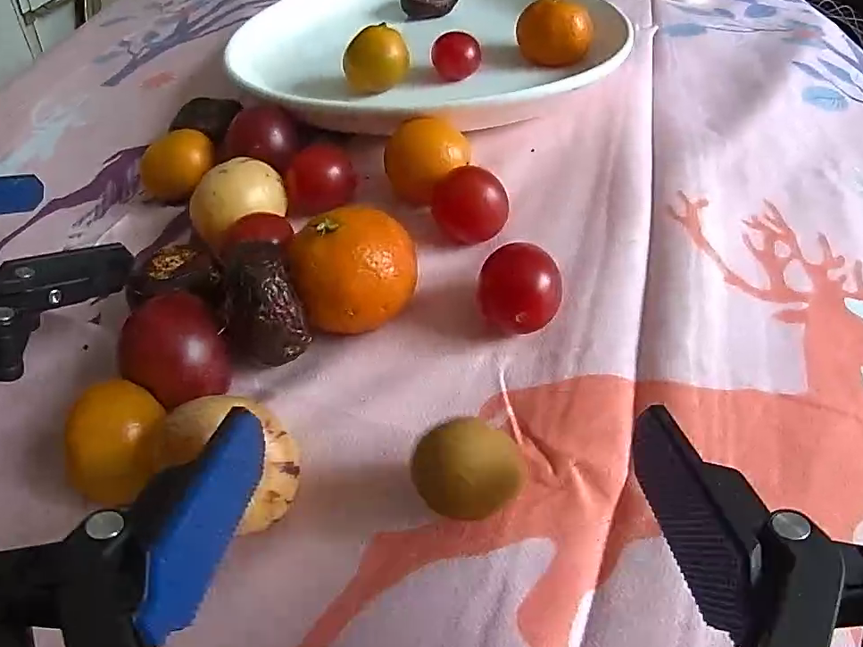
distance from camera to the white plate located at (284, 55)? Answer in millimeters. 344 millimeters
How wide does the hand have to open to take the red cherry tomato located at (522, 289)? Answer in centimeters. 2.7 centimeters
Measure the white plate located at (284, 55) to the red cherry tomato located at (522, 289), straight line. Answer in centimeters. 26.6 centimeters
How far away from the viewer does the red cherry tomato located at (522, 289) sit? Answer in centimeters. 17.3 centimeters
